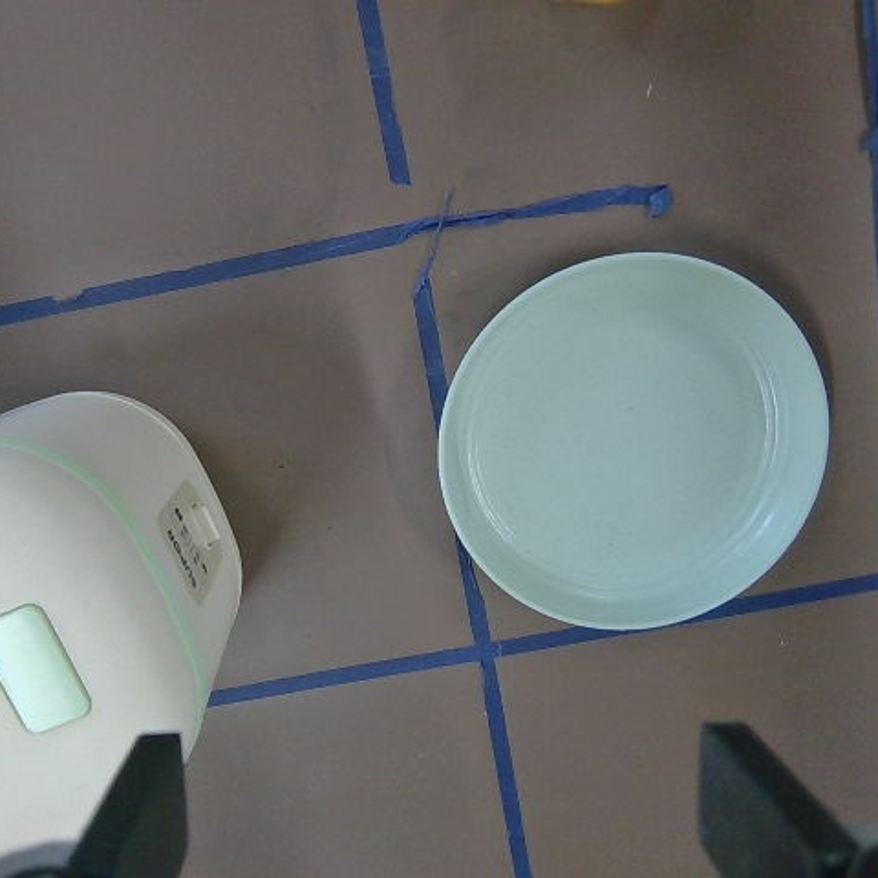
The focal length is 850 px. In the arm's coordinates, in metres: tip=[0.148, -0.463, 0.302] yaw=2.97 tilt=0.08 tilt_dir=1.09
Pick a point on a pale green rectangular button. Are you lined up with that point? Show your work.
Pale green rectangular button: pixel (22, 648)
Where the gripper would land: (411, 449)
Error right in the picture: about -0.135 m
Error up in the picture: about -0.033 m
Picture right, in the arm's axes = (cos(yaw), sin(yaw)) = (cos(2.97), sin(2.97)) = (-0.985, 0.171)
Picture up, in the arm's axes = (-sin(yaw), cos(yaw)) = (-0.171, -0.985)
Move = error right * picture right + error up * picture up = -0.135 * (-0.985, 0.171) + (-0.033) * (-0.171, -0.985) = (0.139, 0.009) m
New position = tip + move = (0.148, -0.463) + (0.139, 0.009) = (0.287, -0.454) m
Distance to move = sqrt(0.139^2 + 0.009^2) = 0.139 m
Lined up (within 0.02 m)? 0.139 >= 0.02, so no
